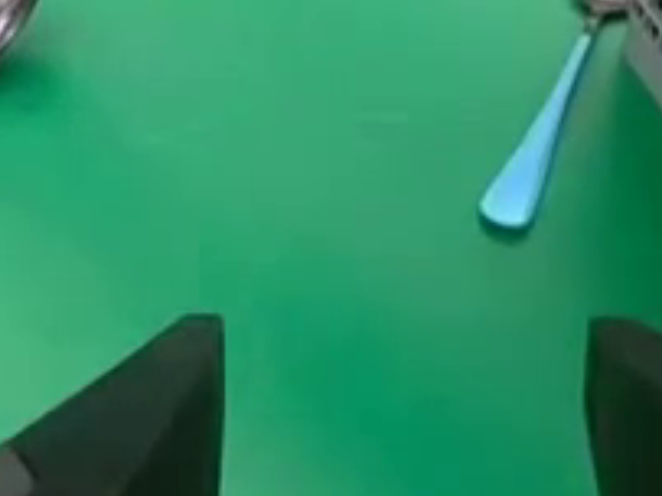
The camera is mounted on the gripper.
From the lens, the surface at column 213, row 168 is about 14.4 inches away.
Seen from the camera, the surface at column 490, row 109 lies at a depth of 15.0 inches.
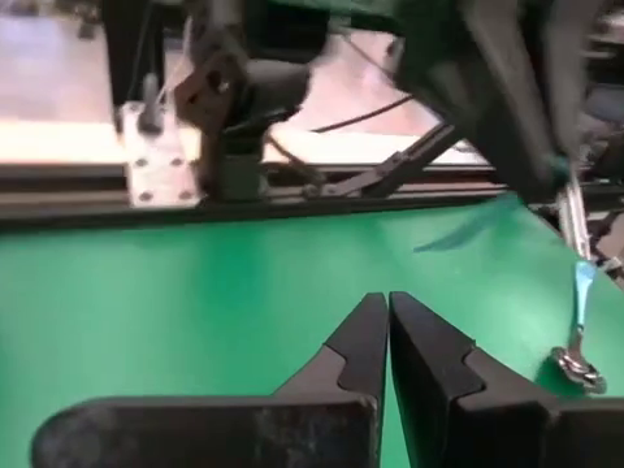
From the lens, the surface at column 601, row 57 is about 7.4 inches away.
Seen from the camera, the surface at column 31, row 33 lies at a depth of 107.0 inches.
